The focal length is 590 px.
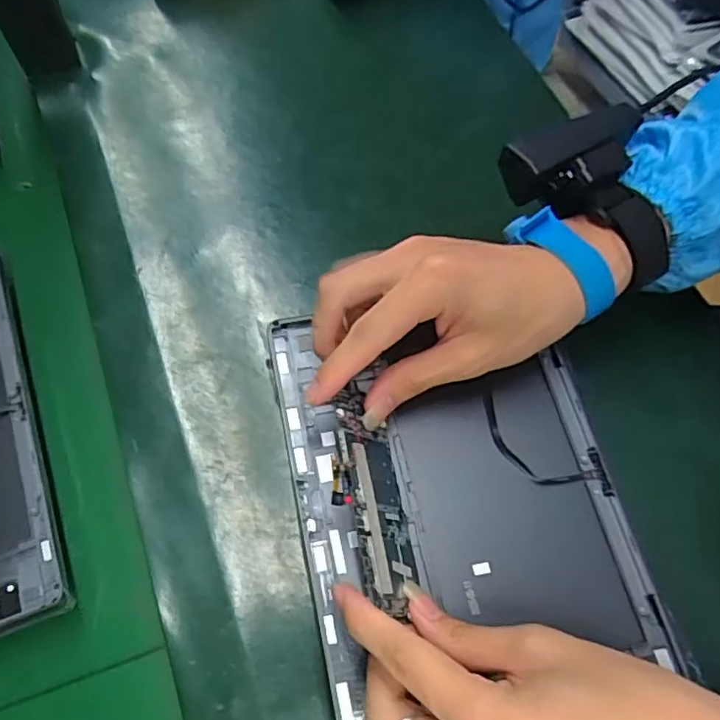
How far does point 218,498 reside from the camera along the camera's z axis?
336 millimetres

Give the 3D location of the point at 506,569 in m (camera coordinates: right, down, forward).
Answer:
(0.075, 0.111, 0.305)

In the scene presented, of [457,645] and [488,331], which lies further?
[488,331]

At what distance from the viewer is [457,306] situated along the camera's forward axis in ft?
0.995

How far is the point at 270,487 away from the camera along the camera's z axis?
344 millimetres

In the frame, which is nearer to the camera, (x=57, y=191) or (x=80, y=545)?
(x=80, y=545)

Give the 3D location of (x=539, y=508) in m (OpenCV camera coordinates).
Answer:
(0.096, 0.083, 0.323)

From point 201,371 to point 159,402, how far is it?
34mm

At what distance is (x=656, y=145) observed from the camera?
0.365 m

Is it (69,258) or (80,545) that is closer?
(80,545)

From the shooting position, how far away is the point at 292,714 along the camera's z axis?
11.01 inches

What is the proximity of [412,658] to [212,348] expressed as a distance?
0.239 meters

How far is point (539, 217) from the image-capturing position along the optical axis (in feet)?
1.129

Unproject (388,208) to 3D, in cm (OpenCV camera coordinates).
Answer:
(1.8, -10.8, 44.9)

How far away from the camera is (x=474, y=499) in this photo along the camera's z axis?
32.2cm

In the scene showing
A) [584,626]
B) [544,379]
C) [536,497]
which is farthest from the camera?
[544,379]

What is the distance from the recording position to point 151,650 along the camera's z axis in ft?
0.985

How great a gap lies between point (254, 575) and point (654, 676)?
0.193m

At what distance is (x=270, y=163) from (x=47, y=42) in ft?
0.695

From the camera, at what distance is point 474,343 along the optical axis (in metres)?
0.316

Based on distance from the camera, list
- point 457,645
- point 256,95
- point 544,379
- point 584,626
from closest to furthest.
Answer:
1. point 457,645
2. point 584,626
3. point 544,379
4. point 256,95

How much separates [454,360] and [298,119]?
26.7 cm

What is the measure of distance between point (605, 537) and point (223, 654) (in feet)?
0.693
